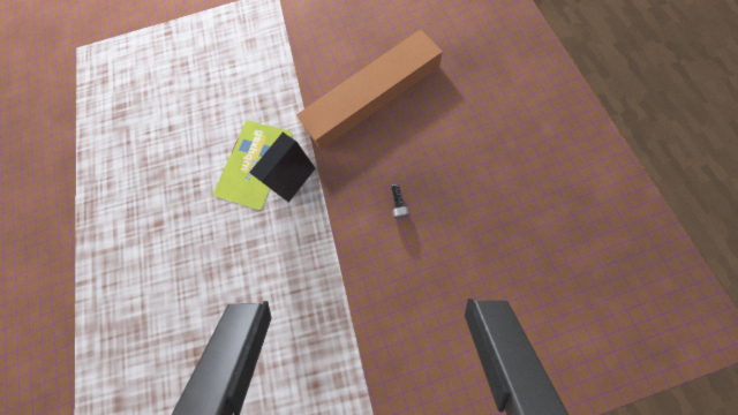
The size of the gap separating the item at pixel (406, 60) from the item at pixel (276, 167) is 18 mm.
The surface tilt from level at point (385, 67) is 0 deg.
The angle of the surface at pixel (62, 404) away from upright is 90 deg.
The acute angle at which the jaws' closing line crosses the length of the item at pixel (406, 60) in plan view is 35 deg.
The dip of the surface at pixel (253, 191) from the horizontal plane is 0 deg.
